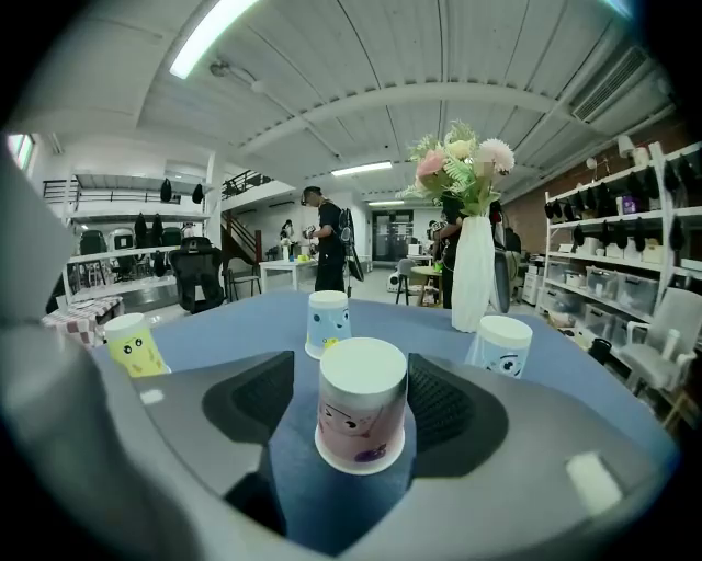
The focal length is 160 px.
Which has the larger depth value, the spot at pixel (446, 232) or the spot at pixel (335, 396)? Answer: The spot at pixel (446, 232)
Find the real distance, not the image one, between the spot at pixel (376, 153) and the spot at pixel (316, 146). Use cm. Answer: 122.9 centimetres
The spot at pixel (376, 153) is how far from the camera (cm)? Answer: 298.7 centimetres
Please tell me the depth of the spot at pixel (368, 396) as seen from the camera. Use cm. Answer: 6.8 centimetres
